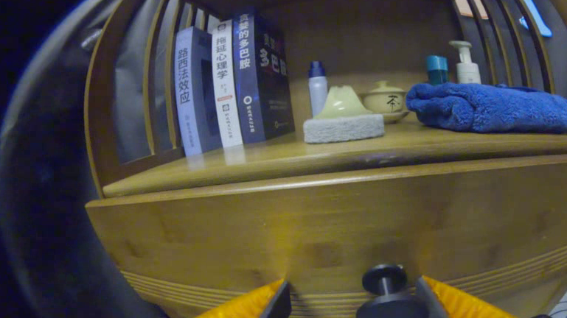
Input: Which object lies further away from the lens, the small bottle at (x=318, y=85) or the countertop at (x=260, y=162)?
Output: The small bottle is further.
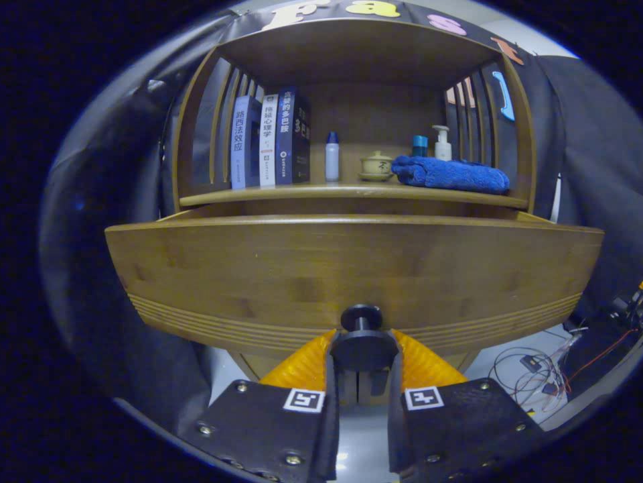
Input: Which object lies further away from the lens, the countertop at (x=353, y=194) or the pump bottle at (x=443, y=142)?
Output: The pump bottle is further.
